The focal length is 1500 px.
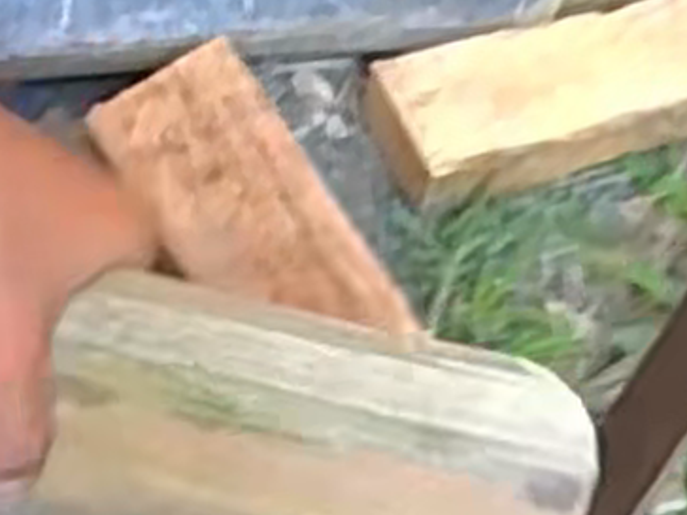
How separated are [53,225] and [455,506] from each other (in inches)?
4.90

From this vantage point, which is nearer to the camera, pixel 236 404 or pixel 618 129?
pixel 236 404

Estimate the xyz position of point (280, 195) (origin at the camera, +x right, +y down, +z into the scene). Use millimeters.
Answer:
(-19, -19, 462)

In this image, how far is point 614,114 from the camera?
19.31 inches

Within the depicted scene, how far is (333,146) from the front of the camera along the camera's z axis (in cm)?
52.3

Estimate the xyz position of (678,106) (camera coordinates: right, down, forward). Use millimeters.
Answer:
(108, -49, 495)

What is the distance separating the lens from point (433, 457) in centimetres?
38.5

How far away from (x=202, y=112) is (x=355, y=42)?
0.211 ft

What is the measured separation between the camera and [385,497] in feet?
1.275

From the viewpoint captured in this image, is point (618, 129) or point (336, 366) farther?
point (618, 129)

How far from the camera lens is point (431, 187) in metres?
0.493

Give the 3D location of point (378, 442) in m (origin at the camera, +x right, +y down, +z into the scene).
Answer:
(0.009, 0.047, 0.385)

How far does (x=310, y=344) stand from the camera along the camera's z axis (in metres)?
0.386

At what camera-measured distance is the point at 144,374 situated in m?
0.389

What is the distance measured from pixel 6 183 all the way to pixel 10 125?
1.8 cm

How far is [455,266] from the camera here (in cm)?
49.8

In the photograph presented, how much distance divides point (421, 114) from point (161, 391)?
14.4 centimetres

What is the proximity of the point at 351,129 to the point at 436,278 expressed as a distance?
0.062 m

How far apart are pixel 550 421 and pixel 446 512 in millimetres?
35

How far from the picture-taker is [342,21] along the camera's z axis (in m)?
0.499
